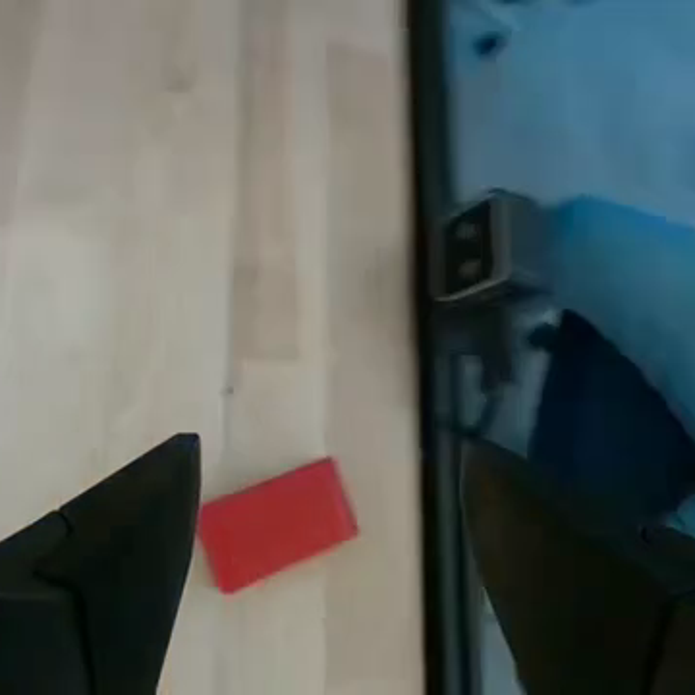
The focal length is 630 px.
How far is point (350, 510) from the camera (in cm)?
25.6
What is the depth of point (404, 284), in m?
0.311
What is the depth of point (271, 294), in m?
0.284
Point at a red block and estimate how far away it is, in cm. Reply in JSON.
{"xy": [278, 522], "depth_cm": 24.4}
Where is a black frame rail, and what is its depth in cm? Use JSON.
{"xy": [423, 194], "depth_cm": 32.2}
